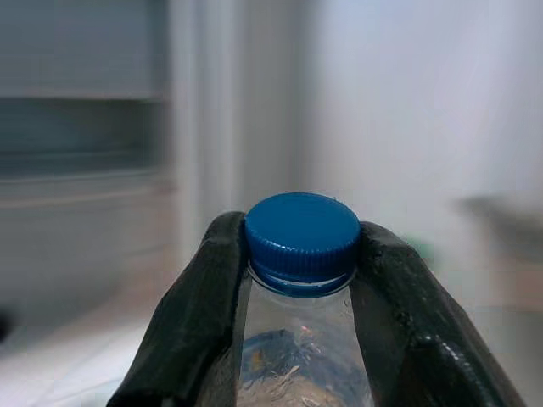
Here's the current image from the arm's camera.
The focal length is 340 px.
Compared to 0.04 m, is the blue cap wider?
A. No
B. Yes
A

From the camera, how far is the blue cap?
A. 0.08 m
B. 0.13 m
A

